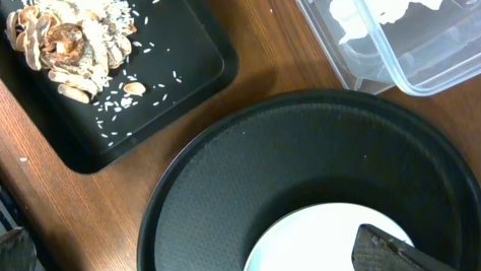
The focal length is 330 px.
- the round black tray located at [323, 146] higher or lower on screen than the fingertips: higher
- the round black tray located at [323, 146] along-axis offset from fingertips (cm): 22.5
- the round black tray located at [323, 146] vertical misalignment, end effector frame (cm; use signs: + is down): 9.4
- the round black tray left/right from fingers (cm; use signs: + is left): -13.0
